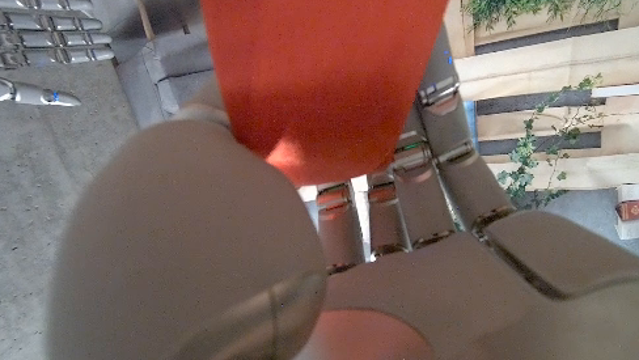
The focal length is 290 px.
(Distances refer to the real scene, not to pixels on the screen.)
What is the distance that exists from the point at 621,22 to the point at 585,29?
43 millimetres

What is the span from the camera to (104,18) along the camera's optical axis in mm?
837

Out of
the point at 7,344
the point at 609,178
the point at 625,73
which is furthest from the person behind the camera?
the point at 7,344

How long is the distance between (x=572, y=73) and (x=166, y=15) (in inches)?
35.17

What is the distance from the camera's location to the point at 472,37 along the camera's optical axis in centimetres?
51.7

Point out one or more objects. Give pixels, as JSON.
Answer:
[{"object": "ribbon", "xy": [328, 39]}]

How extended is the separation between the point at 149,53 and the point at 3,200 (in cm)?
45.8

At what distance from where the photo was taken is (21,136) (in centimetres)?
76.0

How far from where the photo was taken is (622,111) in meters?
0.460

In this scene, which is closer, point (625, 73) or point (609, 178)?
point (625, 73)

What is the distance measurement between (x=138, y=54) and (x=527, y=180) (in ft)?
3.305

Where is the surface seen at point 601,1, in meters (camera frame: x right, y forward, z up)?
(0.440, 0.416, 0.255)

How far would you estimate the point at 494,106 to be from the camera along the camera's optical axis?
1.817 feet

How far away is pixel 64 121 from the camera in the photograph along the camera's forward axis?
0.825 m

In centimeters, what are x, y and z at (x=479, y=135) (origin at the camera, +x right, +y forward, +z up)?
(33.6, 57.9, 8.5)

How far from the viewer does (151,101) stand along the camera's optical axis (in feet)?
2.955

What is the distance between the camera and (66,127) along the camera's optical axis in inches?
32.59

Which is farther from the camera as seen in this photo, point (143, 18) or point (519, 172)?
point (143, 18)
